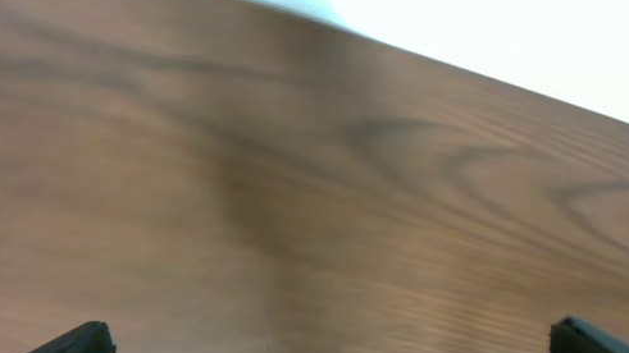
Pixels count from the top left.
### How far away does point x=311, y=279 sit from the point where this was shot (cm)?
30.6 cm

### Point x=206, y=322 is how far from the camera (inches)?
11.2 in

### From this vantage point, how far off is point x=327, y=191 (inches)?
13.0 in

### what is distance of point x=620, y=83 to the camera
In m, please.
0.355 m

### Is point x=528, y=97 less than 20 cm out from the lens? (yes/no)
no

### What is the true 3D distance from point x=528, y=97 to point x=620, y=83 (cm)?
7.8 cm

